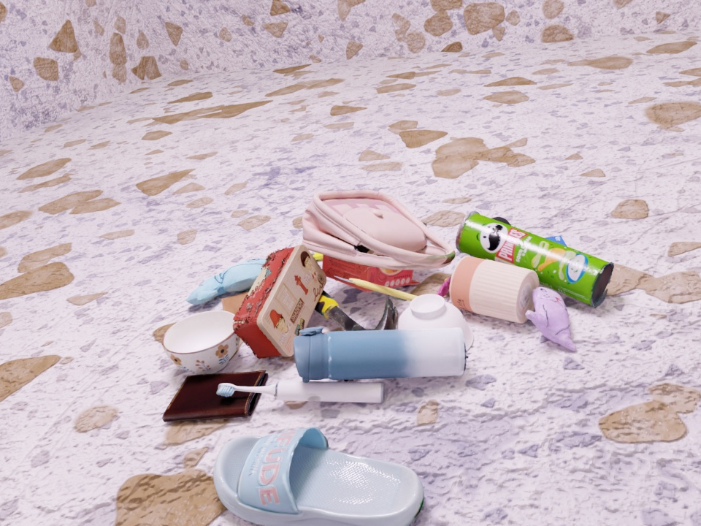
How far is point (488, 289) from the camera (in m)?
0.95
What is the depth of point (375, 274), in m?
1.08
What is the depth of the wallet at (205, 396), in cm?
91.8
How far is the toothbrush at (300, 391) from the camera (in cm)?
87.0
